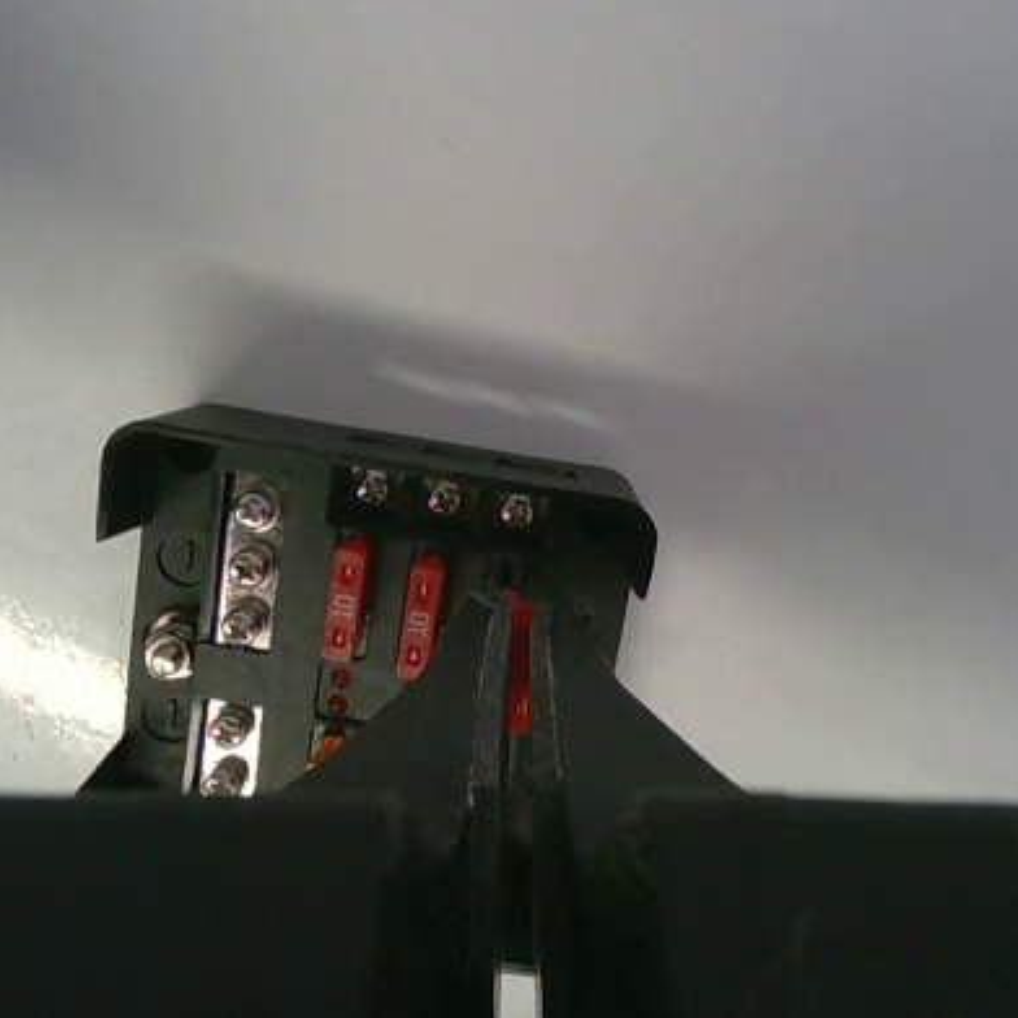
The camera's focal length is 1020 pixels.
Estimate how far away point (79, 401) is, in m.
0.193
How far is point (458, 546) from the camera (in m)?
0.169
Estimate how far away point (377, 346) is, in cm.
19.0
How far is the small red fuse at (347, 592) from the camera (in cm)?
17.6
